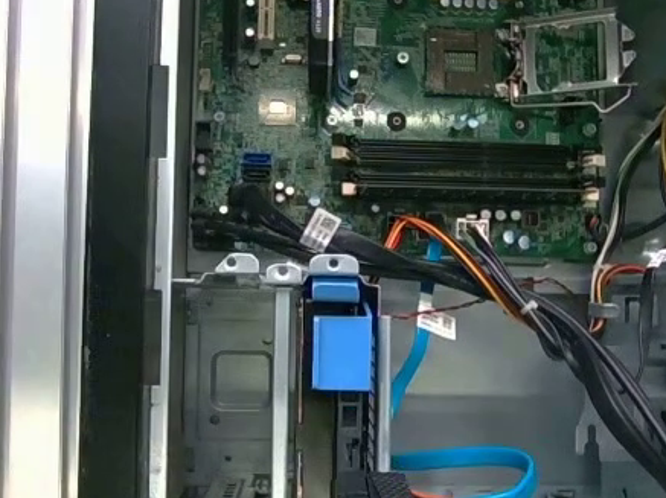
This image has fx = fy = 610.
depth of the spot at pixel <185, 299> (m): 0.358
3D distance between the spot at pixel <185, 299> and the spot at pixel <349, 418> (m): 0.172
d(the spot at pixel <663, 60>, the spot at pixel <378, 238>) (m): 0.178
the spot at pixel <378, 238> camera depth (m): 0.354
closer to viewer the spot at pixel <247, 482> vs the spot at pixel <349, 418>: spot at pixel <349, 418>
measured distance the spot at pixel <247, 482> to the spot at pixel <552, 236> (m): 0.231
